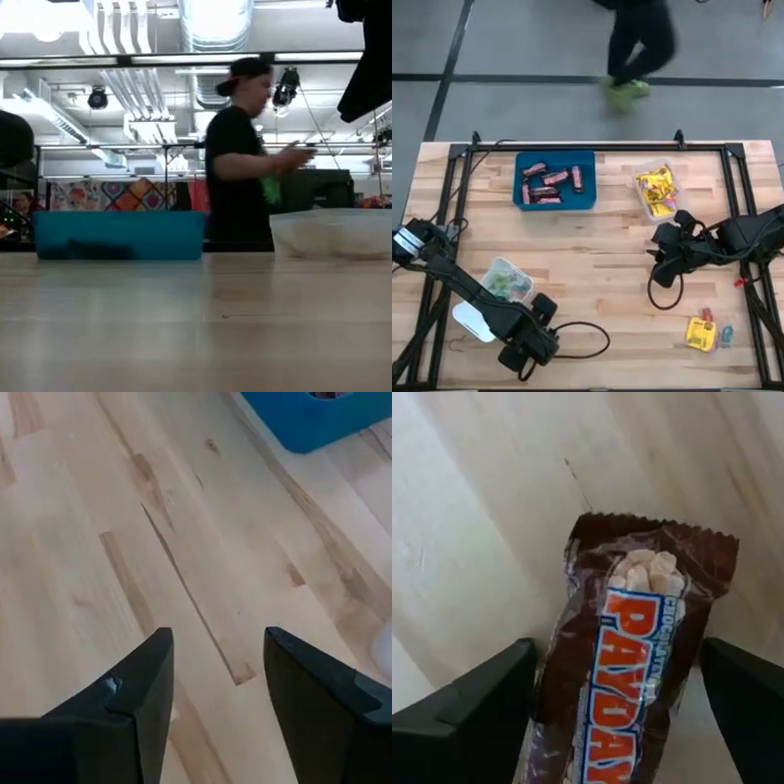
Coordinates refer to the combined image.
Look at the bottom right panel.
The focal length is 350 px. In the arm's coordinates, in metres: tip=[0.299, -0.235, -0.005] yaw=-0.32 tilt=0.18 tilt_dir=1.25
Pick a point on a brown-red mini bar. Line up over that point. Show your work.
Brown-red mini bar: pixel (631, 663)
Going straight down, the gripper lands at: (620, 653)
Gap right in the image ≈ 0.001 m
Gap up in the image ≈ 0.007 m, ignoring height (the point only appears below the landing spot because of the viewpoint)
Image right, in the arm's axes = (cos(yaw), sin(yaw)) = (cos(-0.32), sin(-0.32)) = (0.949, -0.315)
Image up, in the arm's axes = (-sin(yaw), cos(yaw)) = (0.315, 0.949)
Move = gap right × image right + gap up × image up = 0.001 × (0.949, -0.315) + 0.007 × (0.315, 0.949) = (0.003, 0.006) m
Goal = tip + move = (0.299, -0.235) + (0.003, 0.006) = (0.302, -0.229) m
Length of the move = √(0.003² + 0.006²) = 0.007 m
Lined up already (within 0.02 m)? 0.007 < 0.02, so yes
